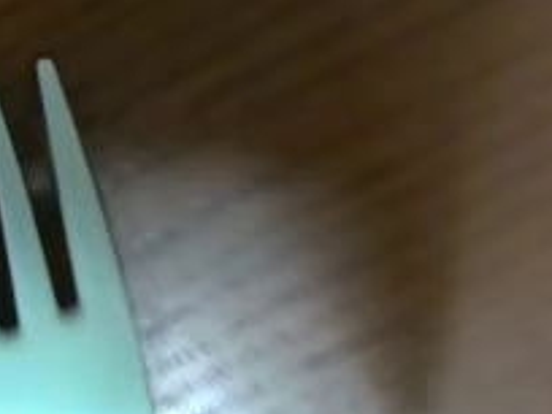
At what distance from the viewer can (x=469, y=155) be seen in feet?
0.325

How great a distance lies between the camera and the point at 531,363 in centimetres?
11.2

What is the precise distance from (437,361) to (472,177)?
0.023 meters

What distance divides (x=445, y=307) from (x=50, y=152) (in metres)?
0.049

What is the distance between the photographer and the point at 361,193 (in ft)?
0.320

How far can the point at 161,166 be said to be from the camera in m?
0.090

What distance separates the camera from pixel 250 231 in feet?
0.315

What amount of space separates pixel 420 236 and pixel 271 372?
23 millimetres

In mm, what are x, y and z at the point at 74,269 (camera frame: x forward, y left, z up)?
(84, 20, -6)

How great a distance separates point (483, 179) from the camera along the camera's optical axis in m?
0.100

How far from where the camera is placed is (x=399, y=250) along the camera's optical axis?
10.1 centimetres

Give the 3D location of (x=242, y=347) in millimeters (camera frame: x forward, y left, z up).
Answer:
(102, 4, -16)

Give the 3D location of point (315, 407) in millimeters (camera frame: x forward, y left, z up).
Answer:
(108, -4, -24)

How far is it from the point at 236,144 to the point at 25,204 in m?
0.023

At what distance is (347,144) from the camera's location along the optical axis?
0.095 meters

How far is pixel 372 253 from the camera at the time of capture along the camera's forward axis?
101 millimetres
